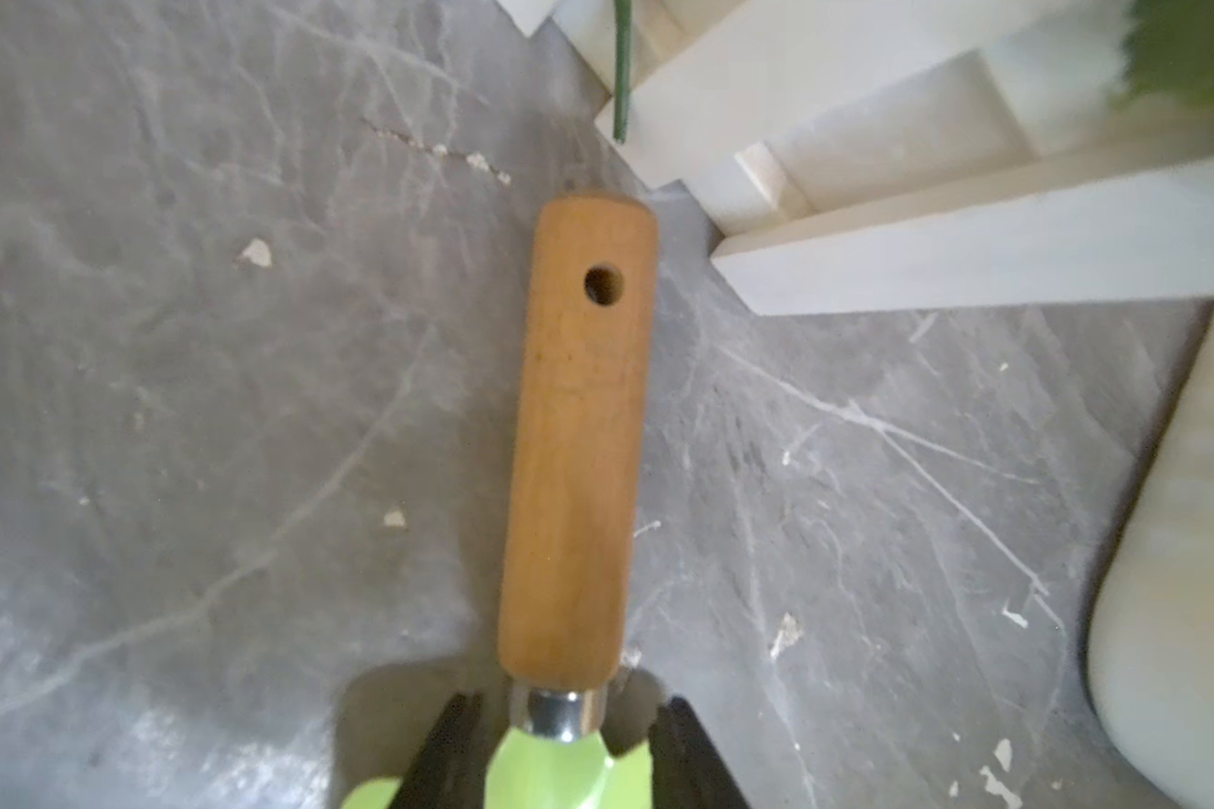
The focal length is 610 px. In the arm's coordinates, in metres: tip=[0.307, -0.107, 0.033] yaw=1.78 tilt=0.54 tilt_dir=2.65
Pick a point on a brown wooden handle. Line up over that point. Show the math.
Brown wooden handle: pixel (592, 276)
Going straight down, the gripper lands at: (536, 701)
Gap right in the picture ≈ 0.012 m
Gap up in the picture ≈ 0.068 m
Picture right, in the arm's axes = (cos(yaw), sin(yaw)) = (cos(1.78), sin(1.78)) = (-0.208, 0.978)
Picture up, in the arm's axes = (-sin(yaw), cos(yaw)) = (-0.978, -0.208)
Move = gap right · picture right + gap up · picture up = 0.012 · (-0.208, 0.978) + 0.068 · (-0.978, -0.208) = (-0.069, -0.002) m
Target = tip + move = (0.307, -0.107) + (-0.069, -0.002) = (0.238, -0.109) m
Distance to move = √((-0.069)² + (-0.002)²) = 0.069 m
Lined up already (within 0.02 m)? 0.069 ≥ 0.02, so no
